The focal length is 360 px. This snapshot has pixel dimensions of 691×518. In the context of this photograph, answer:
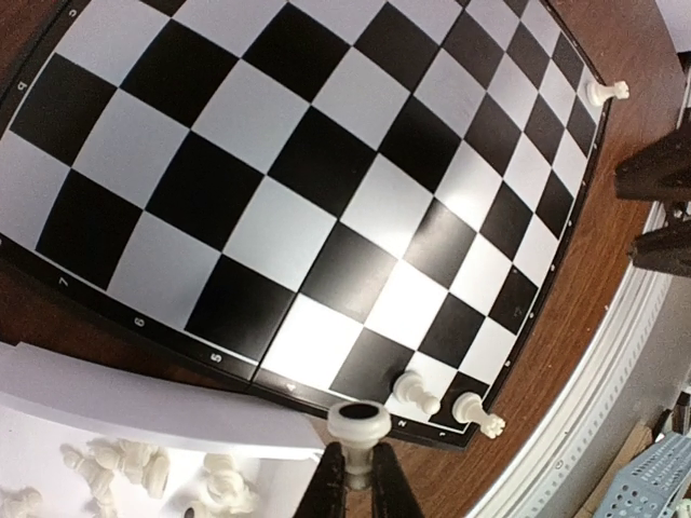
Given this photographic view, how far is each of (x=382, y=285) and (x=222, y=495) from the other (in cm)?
10.3

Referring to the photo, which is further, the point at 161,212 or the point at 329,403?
the point at 329,403

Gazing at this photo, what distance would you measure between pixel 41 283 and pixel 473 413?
0.20 metres

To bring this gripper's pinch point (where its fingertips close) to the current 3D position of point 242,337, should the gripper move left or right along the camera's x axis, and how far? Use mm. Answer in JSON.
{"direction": "left", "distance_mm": 43}

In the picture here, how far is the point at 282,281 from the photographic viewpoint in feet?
0.43

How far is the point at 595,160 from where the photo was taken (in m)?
0.20

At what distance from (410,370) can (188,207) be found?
119 mm

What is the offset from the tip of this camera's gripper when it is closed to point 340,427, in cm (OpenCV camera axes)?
(-0.5, -1.6, -1.2)

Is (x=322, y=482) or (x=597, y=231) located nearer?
(x=322, y=482)

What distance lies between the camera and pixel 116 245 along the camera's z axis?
10.5 cm

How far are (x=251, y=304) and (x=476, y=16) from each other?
174 mm

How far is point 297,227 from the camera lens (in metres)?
0.13

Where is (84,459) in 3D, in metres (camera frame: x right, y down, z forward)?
(-0.122, 0.085, 0.117)

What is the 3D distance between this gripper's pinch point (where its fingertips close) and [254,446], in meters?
0.04

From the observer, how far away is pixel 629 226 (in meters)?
0.27

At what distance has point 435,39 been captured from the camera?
0.461 ft

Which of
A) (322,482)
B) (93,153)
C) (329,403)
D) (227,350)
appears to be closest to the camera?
(322,482)

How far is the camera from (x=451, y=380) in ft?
0.58

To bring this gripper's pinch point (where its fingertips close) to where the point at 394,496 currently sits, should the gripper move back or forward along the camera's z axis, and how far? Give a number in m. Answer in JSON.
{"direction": "back", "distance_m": 0.028}

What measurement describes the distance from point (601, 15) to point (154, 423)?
0.42 metres

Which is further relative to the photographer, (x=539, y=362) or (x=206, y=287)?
(x=539, y=362)

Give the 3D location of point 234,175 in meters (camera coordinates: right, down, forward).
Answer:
(-0.042, -0.033, 0.119)

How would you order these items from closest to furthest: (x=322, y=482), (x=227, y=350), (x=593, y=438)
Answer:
(x=322, y=482) < (x=227, y=350) < (x=593, y=438)

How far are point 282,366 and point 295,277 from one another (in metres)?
0.04

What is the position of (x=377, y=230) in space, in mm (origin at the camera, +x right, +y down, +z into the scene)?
(9, -16, 145)

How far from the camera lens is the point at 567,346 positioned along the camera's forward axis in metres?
0.25

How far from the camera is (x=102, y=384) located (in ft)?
0.36
